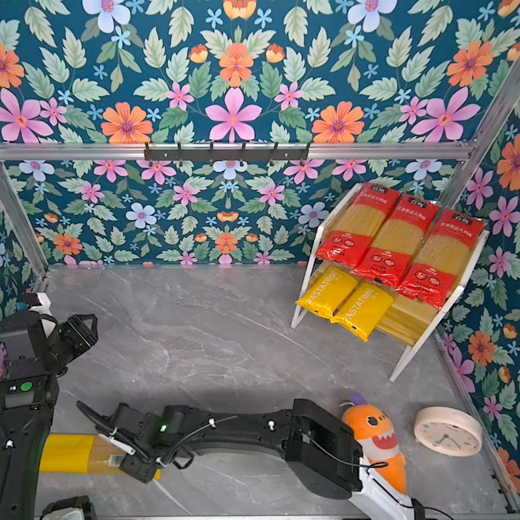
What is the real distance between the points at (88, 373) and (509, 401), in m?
1.008
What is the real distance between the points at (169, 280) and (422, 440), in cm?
78.9
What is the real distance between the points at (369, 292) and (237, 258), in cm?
45.6
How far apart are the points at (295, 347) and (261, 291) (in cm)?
21.1
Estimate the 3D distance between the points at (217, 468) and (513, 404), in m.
0.682
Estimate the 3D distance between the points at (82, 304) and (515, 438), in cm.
114.5
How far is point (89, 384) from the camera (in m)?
0.970
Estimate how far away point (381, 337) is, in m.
0.886
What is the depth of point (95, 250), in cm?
122.5
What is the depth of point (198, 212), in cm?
111.7
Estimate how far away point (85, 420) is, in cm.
64.4
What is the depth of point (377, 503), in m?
0.582
